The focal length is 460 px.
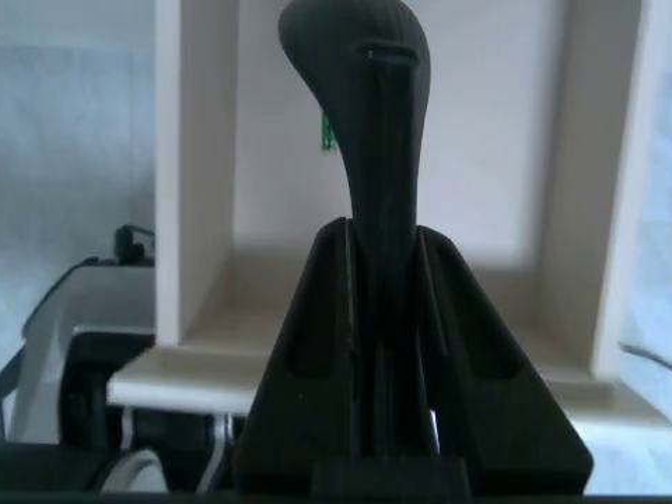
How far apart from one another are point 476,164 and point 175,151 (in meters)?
0.284

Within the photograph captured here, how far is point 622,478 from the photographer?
3.055ft

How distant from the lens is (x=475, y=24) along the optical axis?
43.3 centimetres

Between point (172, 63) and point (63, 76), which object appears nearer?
point (172, 63)

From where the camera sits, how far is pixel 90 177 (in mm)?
871

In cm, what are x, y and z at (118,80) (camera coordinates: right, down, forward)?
(-39.2, -31.0, 83.2)

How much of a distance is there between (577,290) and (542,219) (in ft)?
0.310

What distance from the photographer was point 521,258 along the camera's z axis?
0.468m

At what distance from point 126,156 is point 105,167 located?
48 millimetres

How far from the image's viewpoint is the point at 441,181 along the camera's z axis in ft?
1.523

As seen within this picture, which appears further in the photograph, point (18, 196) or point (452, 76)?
point (18, 196)

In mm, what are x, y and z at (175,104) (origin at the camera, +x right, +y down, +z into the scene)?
(-128, -118, 369)

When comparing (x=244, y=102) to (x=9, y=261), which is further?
(x=9, y=261)

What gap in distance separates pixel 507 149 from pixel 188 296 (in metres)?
0.336

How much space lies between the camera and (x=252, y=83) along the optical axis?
0.465 metres

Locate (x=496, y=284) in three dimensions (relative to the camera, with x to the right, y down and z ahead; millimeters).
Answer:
(168, 34, 474)

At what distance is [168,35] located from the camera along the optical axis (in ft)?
1.180

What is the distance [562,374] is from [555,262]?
0.396 ft

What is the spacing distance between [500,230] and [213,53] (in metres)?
0.325

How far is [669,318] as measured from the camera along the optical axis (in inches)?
32.72

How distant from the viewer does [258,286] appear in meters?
0.500
